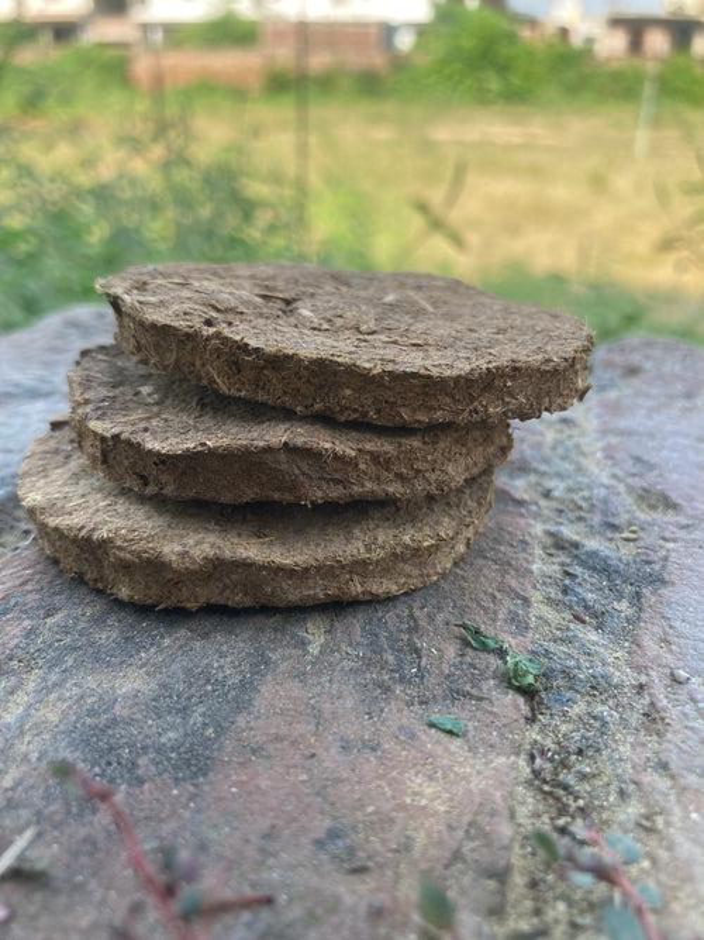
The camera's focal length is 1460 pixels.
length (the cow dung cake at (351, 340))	12cm.
